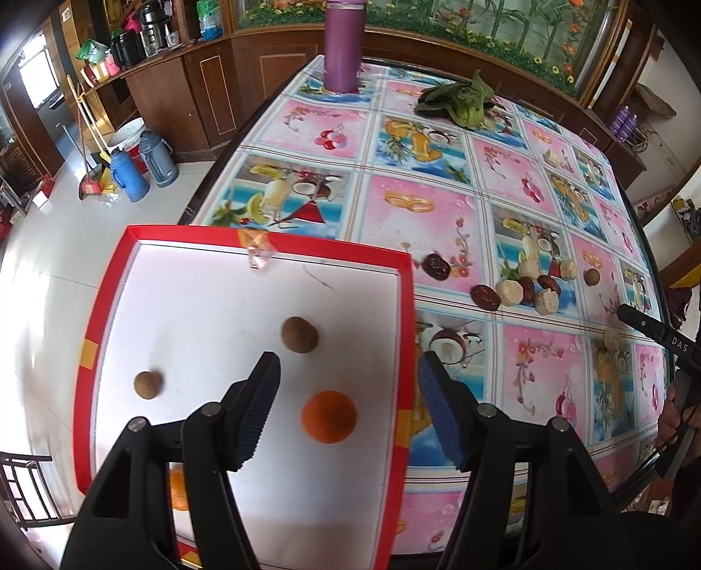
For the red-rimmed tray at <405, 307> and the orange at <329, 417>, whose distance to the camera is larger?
the red-rimmed tray
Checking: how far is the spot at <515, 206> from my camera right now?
about 11.2 inches
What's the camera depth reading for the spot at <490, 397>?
about 7.5 inches
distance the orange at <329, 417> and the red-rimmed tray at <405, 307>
about 3.7 inches
